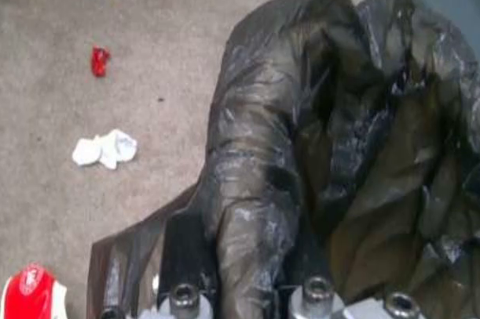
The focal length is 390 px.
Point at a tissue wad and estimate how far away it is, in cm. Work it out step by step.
Position in the image: (105, 148)
Edge pixels: (73, 161), (136, 143)
Size in the image = sqrt((136 - 73)^2 + (161 - 143)^2) = 66 px
Physical size ≈ 11.7 cm
Depth = focal length * physical size / size in the image = 390 * 11.7 / 66 = 69.1 cm
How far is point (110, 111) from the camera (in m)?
0.774
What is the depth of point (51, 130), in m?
0.722
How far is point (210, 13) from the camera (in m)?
1.010
